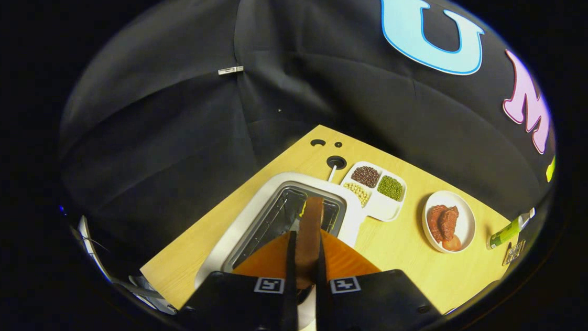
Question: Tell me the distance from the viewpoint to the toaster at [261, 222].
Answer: ~7 inches.

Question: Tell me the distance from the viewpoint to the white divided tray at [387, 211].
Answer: ~13 inches.

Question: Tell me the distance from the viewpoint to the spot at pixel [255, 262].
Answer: ~4 inches.

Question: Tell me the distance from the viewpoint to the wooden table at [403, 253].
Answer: ~10 inches.

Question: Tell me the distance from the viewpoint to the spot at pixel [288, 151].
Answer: ~20 inches.

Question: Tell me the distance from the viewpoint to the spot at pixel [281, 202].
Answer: ~8 inches.

